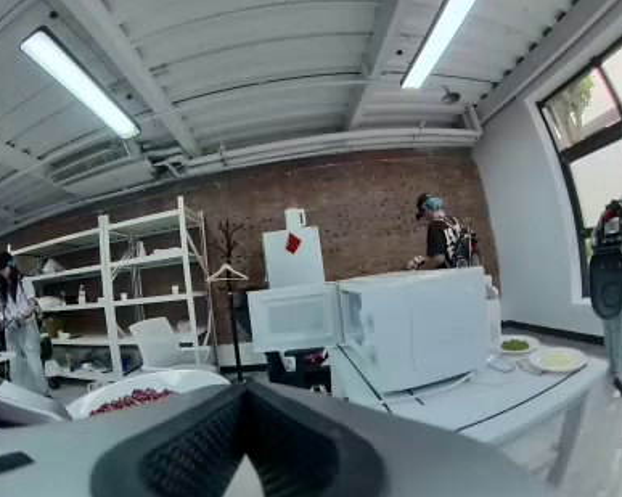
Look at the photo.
(1) Between pixel (280,163) and pixel (174,224), what's closest to the camera? Answer in JSON.
Solution: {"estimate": "pixel (174,224)"}
(2) Please tell me the depth of pixel (28,166) as seen from the camera. Measure in feet. Answer in JSON.
Solution: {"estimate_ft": 4.6}
(3) how far between pixel (174,224) and pixel (217,269)
Measure in feet. Answer in JSON.
Solution: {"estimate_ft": 2.2}
(4) What is the distance between the camera and pixel (238,217), in feet? Answer in JSON.
Solution: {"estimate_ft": 8.4}
(5) Tell me the distance from the viewpoint to pixel (217,269). Measure in feet. Answer in JSON.
Solution: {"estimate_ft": 8.0}
(6) Kindly provide the distance between pixel (280,163) and pixel (296,145). Measure in feet. Answer in JSON.
Solution: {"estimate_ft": 1.3}
